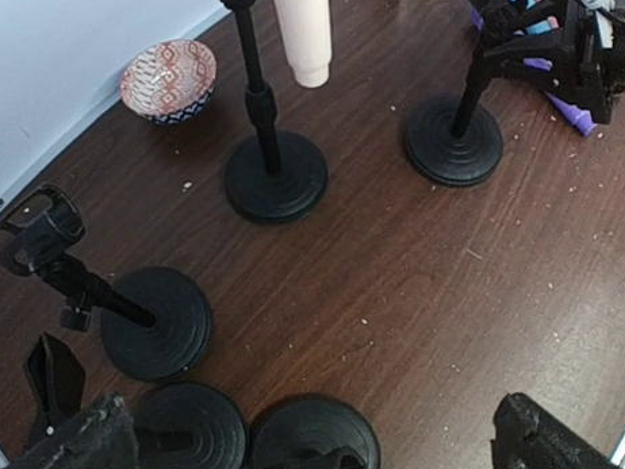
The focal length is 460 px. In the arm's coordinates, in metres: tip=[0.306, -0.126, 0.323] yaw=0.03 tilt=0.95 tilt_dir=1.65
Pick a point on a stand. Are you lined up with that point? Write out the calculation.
Stand: pixel (314, 442)
Where the gripper would land if lowered straight down: (339, 429)
Gap right in the image ≈ -0.020 m
Gap up in the image ≈ -0.011 m
Image right, in the arm's axes = (cos(yaw), sin(yaw)) = (cos(0.03), sin(0.03)) = (1.000, 0.030)
Image up, in the arm's axes = (-sin(yaw), cos(yaw)) = (-0.030, 1.000)
Move = gap right × image right + gap up × image up = -0.020 × (1.000, 0.030) + (-0.011) × (-0.030, 1.000) = (-0.020, -0.012) m
New position = tip + move = (0.306, -0.126) + (-0.020, -0.012) = (0.286, -0.138) m
Distance to move = √((-0.020)² + (-0.012)²) = 0.023 m
Lined up (within 0.02 m)? 0.023 ≥ 0.02, so no
